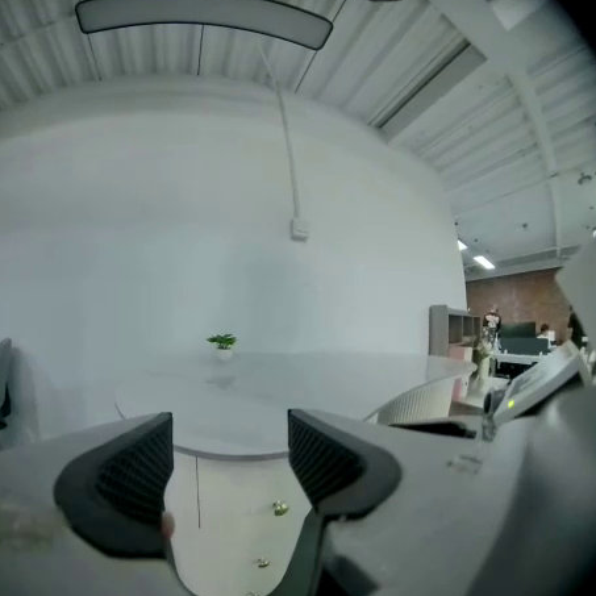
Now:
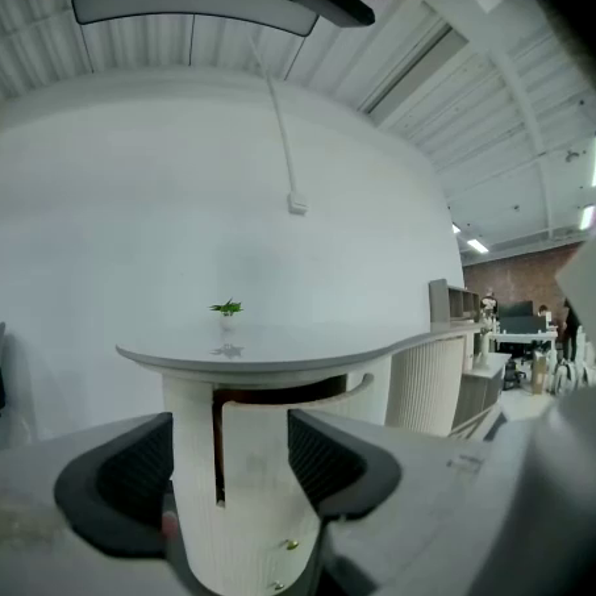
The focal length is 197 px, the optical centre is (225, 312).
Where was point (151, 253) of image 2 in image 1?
[153, 277]
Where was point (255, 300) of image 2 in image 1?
[254, 325]
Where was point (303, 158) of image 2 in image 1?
[310, 178]
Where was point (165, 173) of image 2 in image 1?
[168, 193]
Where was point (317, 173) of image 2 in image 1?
[324, 194]
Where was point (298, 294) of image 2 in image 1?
[295, 321]
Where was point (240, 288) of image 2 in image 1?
[239, 314]
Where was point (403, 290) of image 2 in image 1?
[403, 315]
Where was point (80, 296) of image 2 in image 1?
[84, 316]
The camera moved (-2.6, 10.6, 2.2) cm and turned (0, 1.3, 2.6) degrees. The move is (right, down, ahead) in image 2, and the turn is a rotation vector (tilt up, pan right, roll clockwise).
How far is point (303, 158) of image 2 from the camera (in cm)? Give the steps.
Match in image 1: (310, 178)
Lens distortion: too large to triangulate
Estimated depth ~ 87.9 cm
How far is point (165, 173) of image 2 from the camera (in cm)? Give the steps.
Match in image 1: (168, 193)
Lens distortion: too large to triangulate
Estimated depth ~ 74.9 cm
